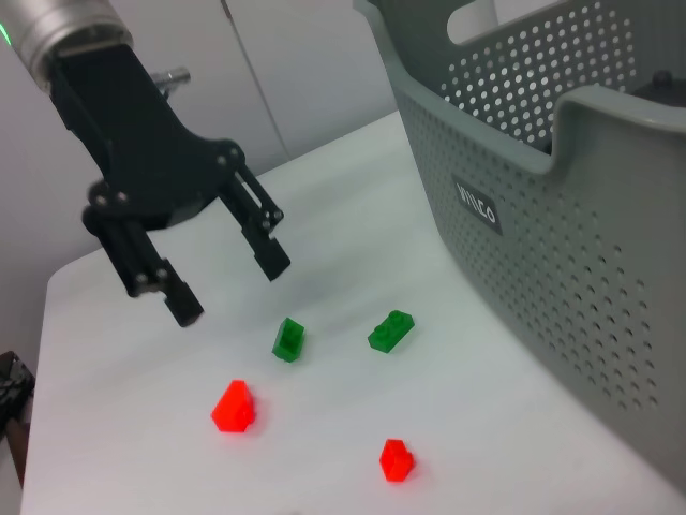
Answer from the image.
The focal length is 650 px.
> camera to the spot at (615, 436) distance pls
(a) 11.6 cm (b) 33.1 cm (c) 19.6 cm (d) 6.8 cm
b
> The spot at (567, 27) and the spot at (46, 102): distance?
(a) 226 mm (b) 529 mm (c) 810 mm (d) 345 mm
b
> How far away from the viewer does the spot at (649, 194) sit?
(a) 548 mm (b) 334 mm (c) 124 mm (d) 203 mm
d
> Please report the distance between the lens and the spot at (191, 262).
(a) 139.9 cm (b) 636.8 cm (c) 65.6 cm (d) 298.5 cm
c
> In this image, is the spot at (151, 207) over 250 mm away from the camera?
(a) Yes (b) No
a
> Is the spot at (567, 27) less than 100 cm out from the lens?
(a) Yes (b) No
a
